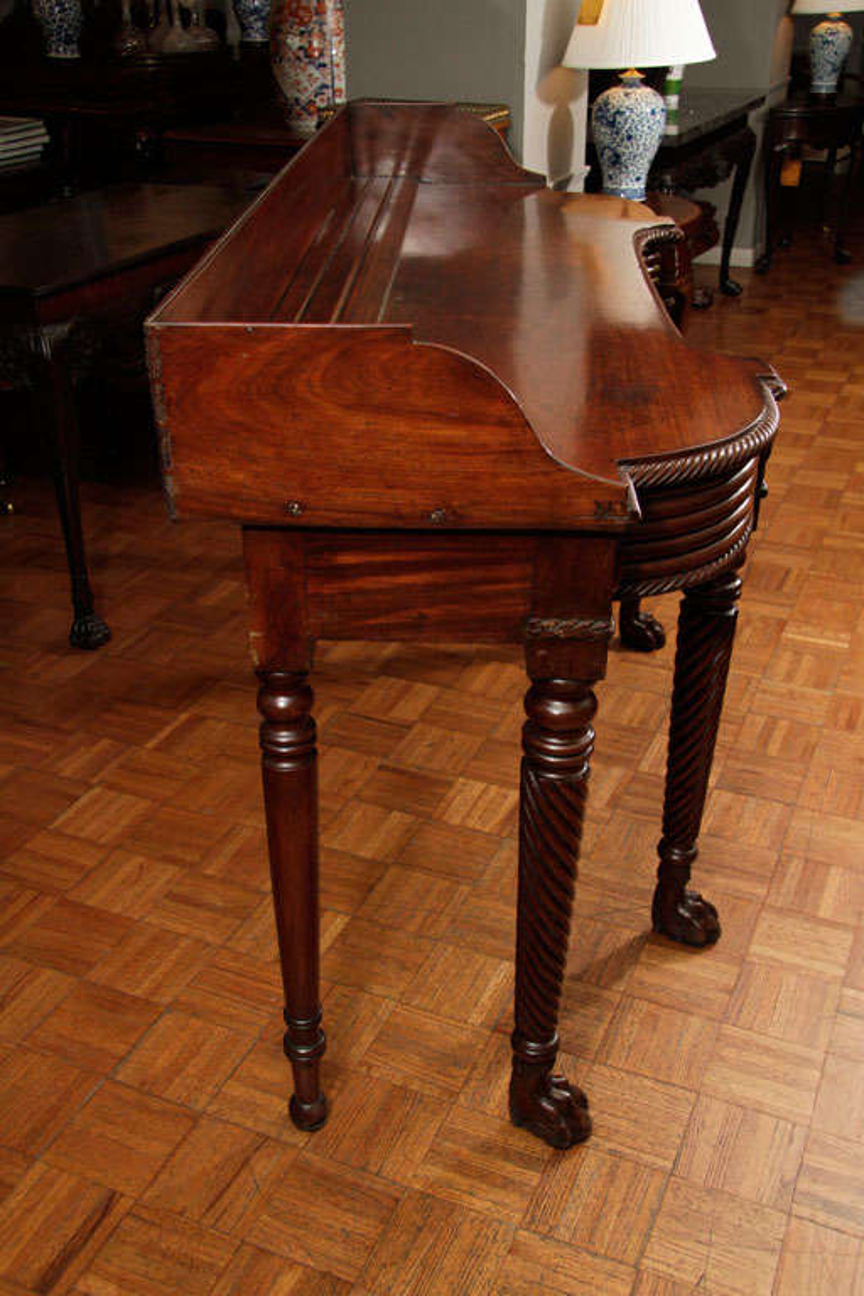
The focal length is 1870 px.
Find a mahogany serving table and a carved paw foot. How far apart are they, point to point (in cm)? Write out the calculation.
Mahogany serving table: pixel (459, 491), depth: about 221.2 cm
Carved paw foot: pixel (549, 1109), depth: about 267.1 cm
Difference in the image plane: about 85.3 cm
Depth difference = 267.1 - 221.2 = 45.9 cm
Total distance = sqrt(difference in the image plane^2 + depth difference^2) = sqrt(85.3^2 + 45.9^2) = 96.9 cm
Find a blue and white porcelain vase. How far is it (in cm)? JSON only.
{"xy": [628, 134], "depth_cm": 488.8}
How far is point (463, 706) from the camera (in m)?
3.746
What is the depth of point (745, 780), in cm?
348.8
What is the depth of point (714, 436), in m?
2.334
